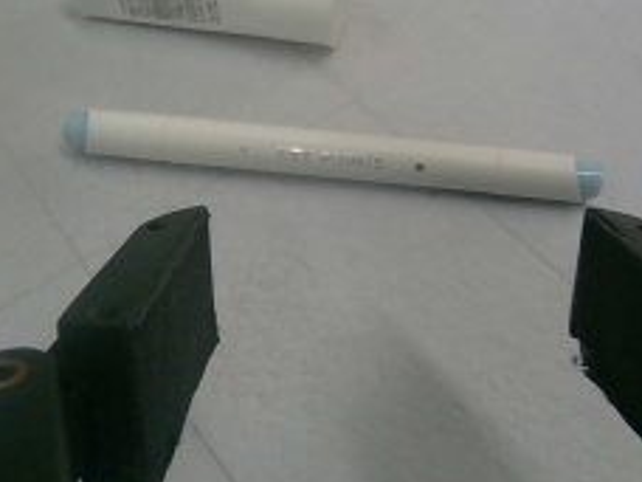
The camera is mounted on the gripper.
[request] Is the distance from the camera to the point at x=153, y=241 smaller than the distance from the camera to the point at x=553, y=415?
[reply] yes
[request] checking depth order, the point at x=308, y=398 or the point at x=316, y=18 nearer the camera?
[reply] the point at x=308, y=398
[request] What distance is the point at x=595, y=69 from the camera at (inches)?
[reply] roughly 7.8 inches
[request] Measure the straight-line distance from the point at x=581, y=407 to the point at x=71, y=176. Use inches.
[reply] roughly 5.7 inches
[request] Am I right that the point at x=581, y=407 is closer to the camera than the point at x=71, y=176, or not?
[reply] yes
[request] Based on this photo, what's the distance between the point at x=553, y=415 and the point at x=153, y=241 (inches)?
[reply] roughly 3.9 inches
